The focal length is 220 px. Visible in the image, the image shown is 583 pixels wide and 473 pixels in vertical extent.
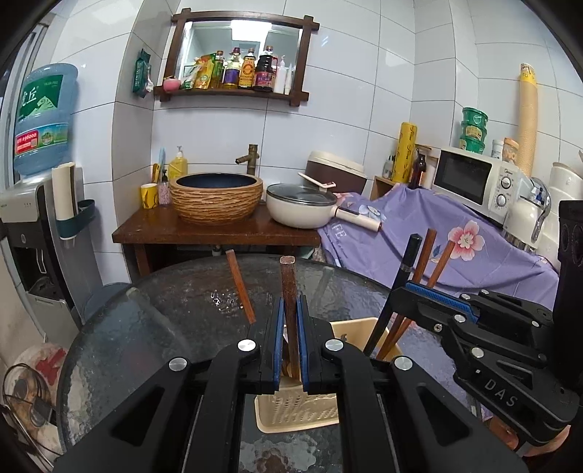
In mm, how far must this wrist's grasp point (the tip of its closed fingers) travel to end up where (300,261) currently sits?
511

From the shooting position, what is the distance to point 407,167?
106.2 centimetres

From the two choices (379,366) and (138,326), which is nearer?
(379,366)

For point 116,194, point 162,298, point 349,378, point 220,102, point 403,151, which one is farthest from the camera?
point 403,151

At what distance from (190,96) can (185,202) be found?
2.027ft

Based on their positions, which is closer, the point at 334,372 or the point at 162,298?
the point at 334,372

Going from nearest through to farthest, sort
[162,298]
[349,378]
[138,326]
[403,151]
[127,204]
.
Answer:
[349,378] → [138,326] → [162,298] → [127,204] → [403,151]

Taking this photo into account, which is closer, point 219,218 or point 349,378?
point 349,378

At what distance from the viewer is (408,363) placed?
6.2 centimetres

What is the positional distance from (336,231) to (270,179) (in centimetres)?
50.6

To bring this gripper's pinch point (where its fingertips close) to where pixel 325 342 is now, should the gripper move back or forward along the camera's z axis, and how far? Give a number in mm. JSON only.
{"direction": "back", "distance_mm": 50}

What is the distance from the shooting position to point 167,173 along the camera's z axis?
3.101ft

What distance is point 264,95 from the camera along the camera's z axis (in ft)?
2.847

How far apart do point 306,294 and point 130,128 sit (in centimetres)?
93.0

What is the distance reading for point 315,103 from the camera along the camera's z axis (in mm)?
1003

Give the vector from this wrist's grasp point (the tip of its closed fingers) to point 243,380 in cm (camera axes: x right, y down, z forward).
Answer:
(-1.6, 1.1, -6.6)

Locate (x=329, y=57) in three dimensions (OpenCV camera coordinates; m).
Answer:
(0.208, -1.021, 0.883)

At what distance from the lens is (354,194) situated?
98.4cm

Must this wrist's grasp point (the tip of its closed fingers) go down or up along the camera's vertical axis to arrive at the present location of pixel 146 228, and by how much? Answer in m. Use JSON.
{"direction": "up", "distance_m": 0.095}

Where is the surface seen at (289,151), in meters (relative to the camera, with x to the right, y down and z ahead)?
(-0.011, -0.488, 1.103)

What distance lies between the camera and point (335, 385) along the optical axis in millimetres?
65

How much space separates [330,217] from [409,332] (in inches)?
20.90

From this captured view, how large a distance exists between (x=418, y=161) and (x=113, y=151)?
1344mm

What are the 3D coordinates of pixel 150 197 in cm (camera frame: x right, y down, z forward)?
(-64.8, -22.0, 86.4)

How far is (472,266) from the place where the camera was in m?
0.587

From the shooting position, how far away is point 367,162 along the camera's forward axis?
47.95 inches

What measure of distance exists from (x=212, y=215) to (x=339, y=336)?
64.2 cm
